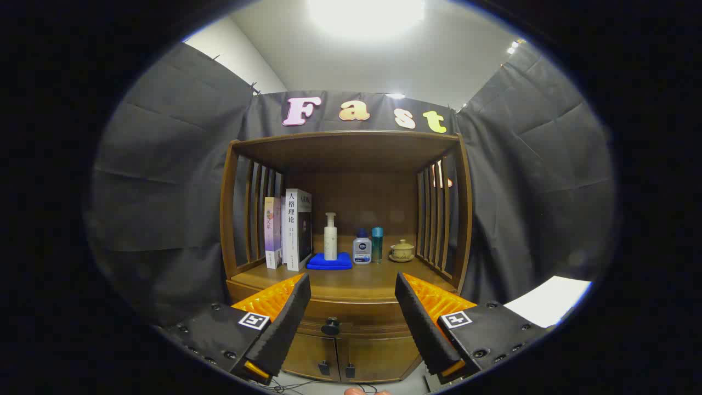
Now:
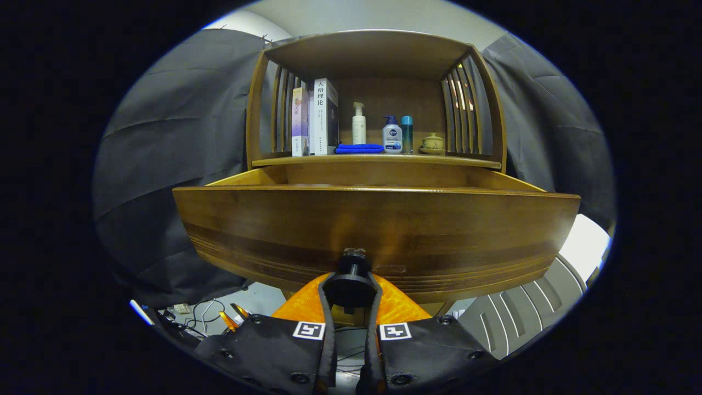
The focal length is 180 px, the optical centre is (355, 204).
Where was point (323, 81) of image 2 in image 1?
[294, 192]
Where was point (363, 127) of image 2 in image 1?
[334, 240]
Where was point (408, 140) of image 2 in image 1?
[377, 251]
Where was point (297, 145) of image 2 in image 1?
[271, 258]
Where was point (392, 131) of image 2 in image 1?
[362, 245]
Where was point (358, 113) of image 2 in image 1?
[330, 224]
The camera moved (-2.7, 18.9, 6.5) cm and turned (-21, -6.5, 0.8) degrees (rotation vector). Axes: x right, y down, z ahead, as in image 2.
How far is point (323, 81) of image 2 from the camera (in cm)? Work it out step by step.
In image 1: (294, 192)
Lens distortion: too large to triangulate
Depth by eye: about 38.4 cm
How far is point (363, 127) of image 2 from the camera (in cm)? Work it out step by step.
In image 1: (334, 240)
Lens distortion: too large to triangulate
Depth by eye: about 50.7 cm
